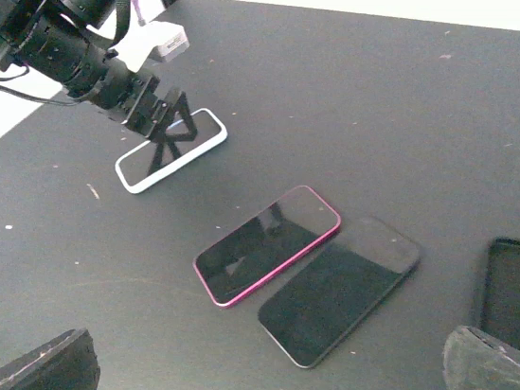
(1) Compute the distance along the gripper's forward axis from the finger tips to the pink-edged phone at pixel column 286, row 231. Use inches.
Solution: Roughly 10.4 inches.
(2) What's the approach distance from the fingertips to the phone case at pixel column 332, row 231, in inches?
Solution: Approximately 9.9 inches.
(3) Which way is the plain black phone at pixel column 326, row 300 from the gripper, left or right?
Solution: The plain black phone at pixel column 326, row 300? right.
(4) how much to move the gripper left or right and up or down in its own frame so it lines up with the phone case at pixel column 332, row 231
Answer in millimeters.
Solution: To line the gripper up with the phone case at pixel column 332, row 231 in its own frame, it should move 64 millimeters right and 98 millimeters down.
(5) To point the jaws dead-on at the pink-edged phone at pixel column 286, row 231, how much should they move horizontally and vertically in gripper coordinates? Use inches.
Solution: The in-plane displacement from the gripper axis to the pink-edged phone at pixel column 286, row 231 amounts to 0.7 inches right and 4.1 inches down.
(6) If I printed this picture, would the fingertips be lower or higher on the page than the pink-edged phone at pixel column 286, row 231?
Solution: In the picture, the fingertips appear lower than the pink-edged phone at pixel column 286, row 231.
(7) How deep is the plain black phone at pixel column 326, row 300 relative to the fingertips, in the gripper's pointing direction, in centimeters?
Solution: Approx. 19.0 centimeters.
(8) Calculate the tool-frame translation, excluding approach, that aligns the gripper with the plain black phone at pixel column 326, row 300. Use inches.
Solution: The gripper should go 2.0 inches right and 5.3 inches down.
